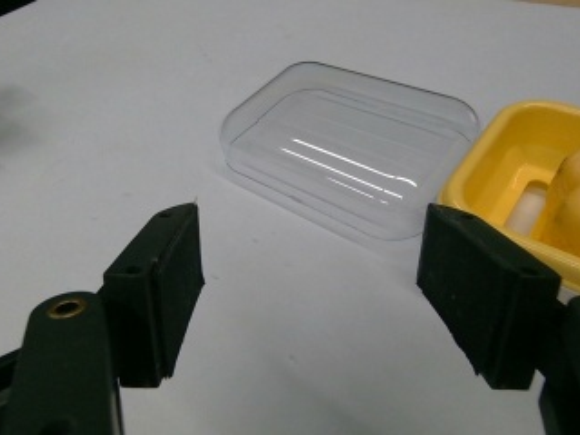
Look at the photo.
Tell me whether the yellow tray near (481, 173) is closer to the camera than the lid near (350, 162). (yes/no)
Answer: Yes
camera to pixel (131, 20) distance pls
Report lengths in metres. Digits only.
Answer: 0.40
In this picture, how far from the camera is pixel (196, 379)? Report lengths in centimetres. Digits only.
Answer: 16
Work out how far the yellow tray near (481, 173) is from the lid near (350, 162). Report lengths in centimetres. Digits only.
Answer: 7
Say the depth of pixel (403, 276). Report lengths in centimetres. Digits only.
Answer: 18
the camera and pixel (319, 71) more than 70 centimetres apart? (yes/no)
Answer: No
